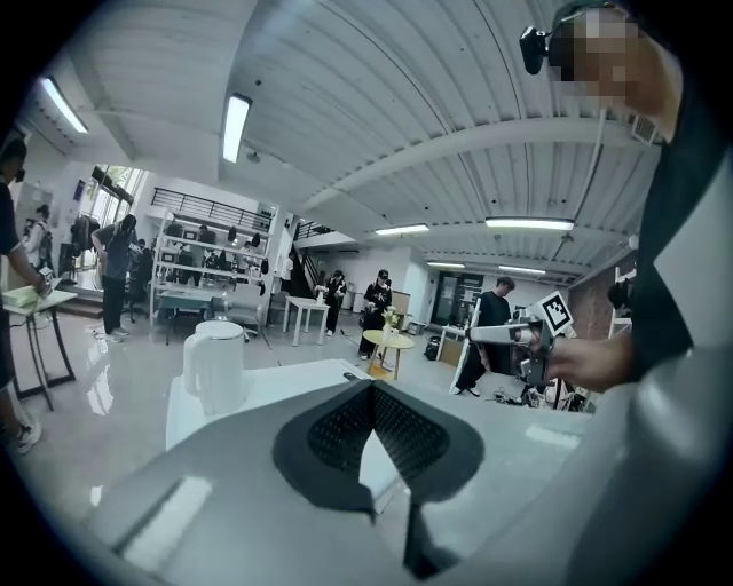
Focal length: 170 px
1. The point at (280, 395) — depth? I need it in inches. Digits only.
20.5
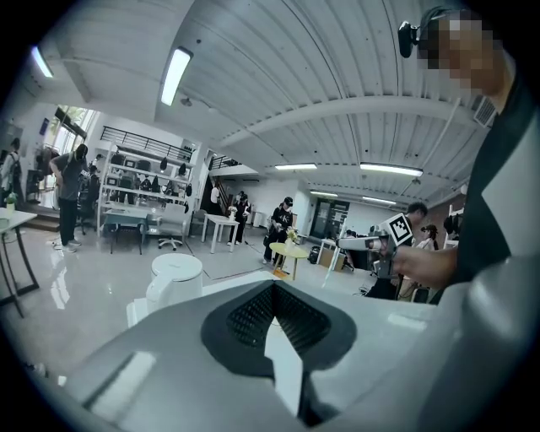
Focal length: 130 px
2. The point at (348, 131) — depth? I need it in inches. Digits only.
69.5
